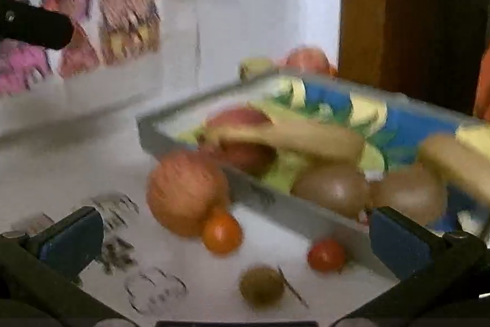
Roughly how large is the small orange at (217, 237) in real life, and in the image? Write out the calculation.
True span ≈ 3.0 cm
Endpoints: (207, 248), (236, 220)
Span in pixels = √((236 − 207)² + (248 − 220)²) = 40 px
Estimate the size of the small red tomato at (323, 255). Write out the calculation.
True span ≈ 2.7 cm
Endpoints: (307, 255), (346, 255)
Span in pixels = 346 − 307 = 39 px
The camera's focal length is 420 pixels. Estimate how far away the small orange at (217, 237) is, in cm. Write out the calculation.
Depth = focal length × true span / span in pixels = 420 × 3.0 / 40 = 31.5 cm
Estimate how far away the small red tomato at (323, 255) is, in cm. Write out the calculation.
Depth = focal length × true span / span in pixels = 420 × 2.7 / 39 = 29.1 cm
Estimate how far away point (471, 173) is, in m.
0.262
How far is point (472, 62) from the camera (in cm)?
67.8
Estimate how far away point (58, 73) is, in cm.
42.1
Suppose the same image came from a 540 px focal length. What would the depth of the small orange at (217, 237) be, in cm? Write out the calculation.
Depth = focal length × true span / span in pixels = 540 × 3.0 / 40 = 40.5 cm
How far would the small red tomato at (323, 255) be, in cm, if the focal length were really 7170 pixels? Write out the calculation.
Depth = focal length × true span / span in pixels = 7170 × 2.7 / 39 = 496.4 cm
